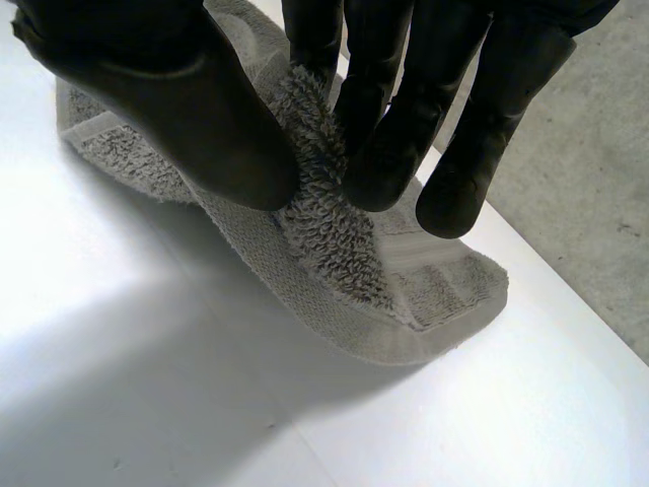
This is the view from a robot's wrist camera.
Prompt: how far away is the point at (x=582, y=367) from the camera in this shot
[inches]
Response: 16.3in

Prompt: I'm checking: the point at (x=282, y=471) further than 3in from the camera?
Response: yes

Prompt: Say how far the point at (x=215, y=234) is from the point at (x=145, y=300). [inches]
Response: 2.5in

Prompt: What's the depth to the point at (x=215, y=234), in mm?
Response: 232mm

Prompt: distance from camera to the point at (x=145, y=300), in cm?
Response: 18.1cm

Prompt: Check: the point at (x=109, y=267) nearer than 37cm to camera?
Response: yes

